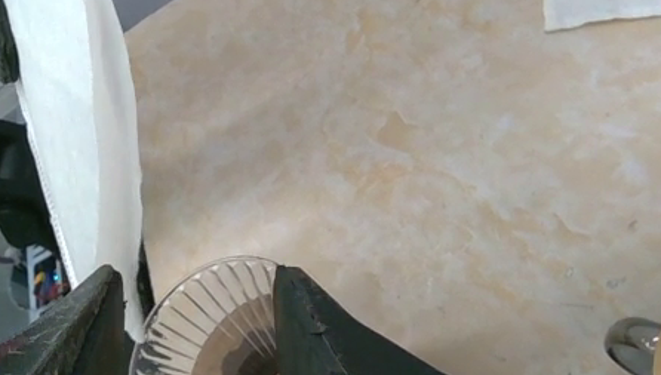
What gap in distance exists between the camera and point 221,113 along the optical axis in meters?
0.610

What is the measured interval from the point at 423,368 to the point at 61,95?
0.096m

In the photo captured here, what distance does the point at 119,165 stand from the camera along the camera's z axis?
4.97 inches

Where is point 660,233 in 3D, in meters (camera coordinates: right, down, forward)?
(0.193, 0.028, 0.420)

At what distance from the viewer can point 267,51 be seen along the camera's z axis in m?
0.624

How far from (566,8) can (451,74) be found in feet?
0.310

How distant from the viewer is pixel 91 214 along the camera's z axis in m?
0.133

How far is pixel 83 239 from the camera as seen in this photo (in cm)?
14.4

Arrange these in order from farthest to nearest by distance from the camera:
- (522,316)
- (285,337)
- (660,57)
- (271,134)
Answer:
(271,134) > (660,57) > (522,316) > (285,337)

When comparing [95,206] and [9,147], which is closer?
[95,206]

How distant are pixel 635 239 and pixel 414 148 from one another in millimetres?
160

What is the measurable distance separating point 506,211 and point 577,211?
43 millimetres

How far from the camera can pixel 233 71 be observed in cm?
63.0

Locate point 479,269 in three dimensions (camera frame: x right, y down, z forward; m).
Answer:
(0.096, 0.054, 0.448)

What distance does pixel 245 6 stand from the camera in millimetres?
670

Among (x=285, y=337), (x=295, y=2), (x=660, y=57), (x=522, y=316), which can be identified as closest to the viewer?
(x=285, y=337)

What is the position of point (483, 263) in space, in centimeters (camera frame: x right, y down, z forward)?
(9.9, 5.0, 44.9)

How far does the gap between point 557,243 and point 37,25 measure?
0.372 m

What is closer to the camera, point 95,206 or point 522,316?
point 95,206

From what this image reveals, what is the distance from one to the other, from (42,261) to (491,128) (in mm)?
433

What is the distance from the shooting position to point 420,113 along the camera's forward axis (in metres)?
0.524

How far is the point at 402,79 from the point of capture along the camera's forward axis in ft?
1.790

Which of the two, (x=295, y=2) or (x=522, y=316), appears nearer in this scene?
(x=522, y=316)
